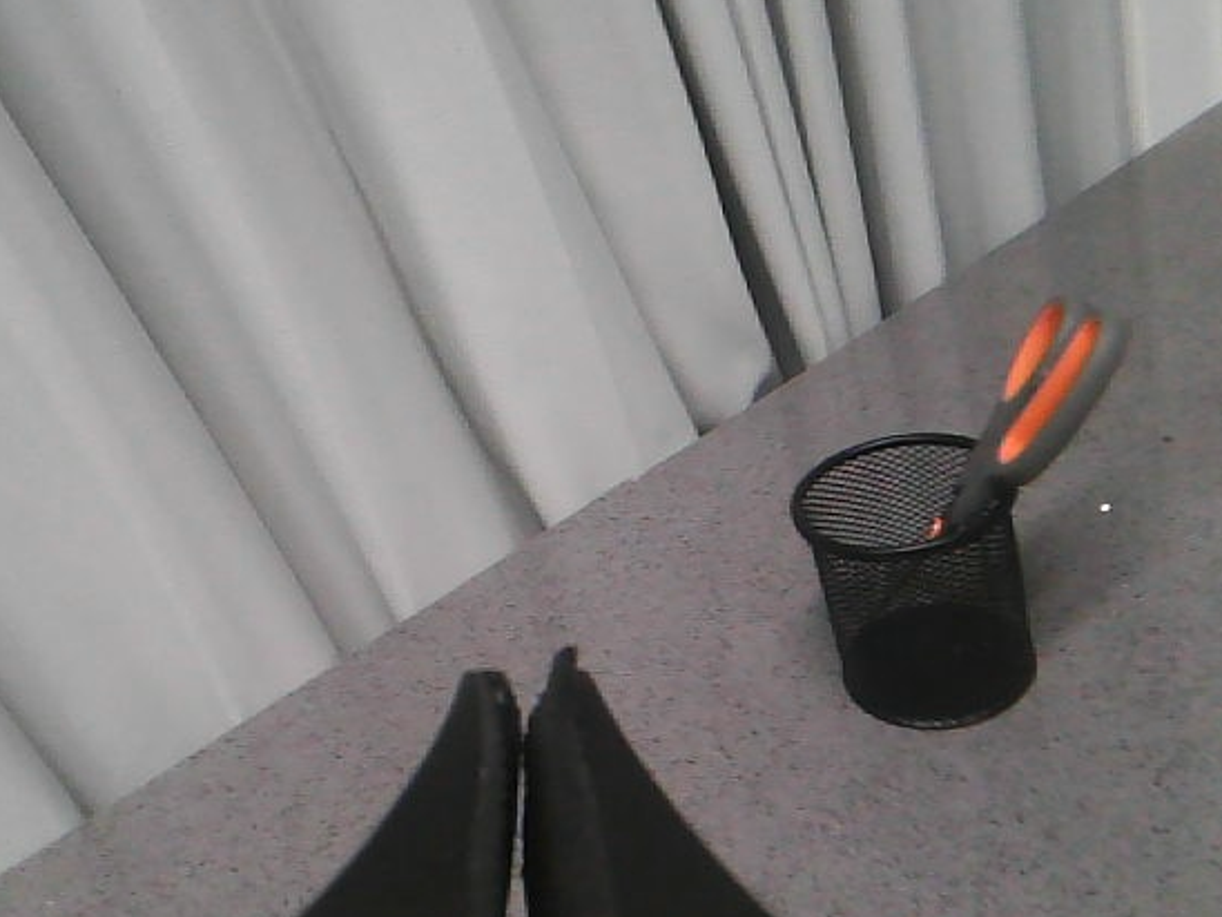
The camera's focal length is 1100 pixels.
(1) Roughly how long would you say the scissors at (1071, 349) is? I need it in cm. Digits only.
Solution: 8.5
